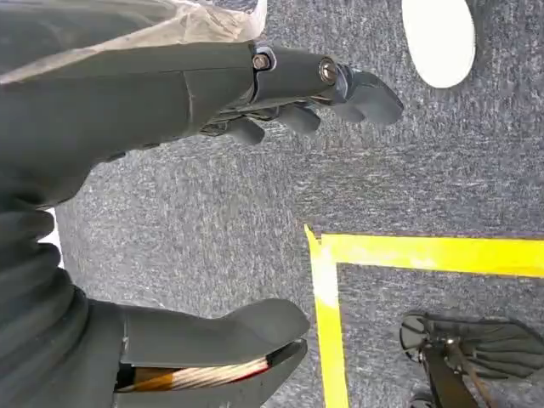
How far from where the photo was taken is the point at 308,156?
0.755 m

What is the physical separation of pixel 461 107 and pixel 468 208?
166 millimetres

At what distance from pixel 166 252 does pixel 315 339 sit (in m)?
0.538

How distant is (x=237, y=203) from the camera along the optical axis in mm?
908

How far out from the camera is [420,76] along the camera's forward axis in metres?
0.591

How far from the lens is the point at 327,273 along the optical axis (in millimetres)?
774

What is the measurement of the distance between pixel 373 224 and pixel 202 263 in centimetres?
53.1

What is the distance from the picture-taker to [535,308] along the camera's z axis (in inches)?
21.09

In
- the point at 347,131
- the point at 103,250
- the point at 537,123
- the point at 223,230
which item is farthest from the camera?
the point at 103,250

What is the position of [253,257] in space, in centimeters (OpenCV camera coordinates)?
(-4.2, 13.3, 90.6)

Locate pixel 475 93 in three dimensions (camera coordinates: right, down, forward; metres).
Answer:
(0.320, -0.174, 0.543)

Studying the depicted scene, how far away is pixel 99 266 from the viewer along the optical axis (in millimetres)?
1393

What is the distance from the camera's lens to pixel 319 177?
74.9 cm

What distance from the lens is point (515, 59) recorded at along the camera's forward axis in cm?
50.2

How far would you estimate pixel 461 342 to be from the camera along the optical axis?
1.942ft

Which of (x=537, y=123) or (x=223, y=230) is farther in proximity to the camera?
(x=223, y=230)

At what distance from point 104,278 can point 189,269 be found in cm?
49.6

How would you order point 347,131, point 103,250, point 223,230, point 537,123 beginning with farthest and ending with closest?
point 103,250 → point 223,230 → point 347,131 → point 537,123

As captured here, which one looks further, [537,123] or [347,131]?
[347,131]

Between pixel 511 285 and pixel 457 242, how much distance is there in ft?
0.345

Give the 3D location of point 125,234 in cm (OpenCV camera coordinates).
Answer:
(-48.0, 10.0, 125.2)

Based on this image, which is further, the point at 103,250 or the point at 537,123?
the point at 103,250

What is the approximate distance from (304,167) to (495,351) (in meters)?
0.486
